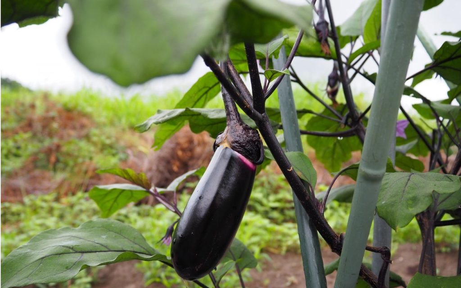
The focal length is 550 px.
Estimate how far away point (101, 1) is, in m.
0.291
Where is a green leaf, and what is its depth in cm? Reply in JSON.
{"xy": [192, 116], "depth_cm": 60.6}
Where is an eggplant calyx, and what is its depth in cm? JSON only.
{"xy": [242, 141], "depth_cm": 46.4}
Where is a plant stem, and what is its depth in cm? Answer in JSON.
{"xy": [255, 78], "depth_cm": 40.5}
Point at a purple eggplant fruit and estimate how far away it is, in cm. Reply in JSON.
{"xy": [216, 200], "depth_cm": 45.3}
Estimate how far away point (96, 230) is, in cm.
60.1
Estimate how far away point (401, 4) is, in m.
0.355
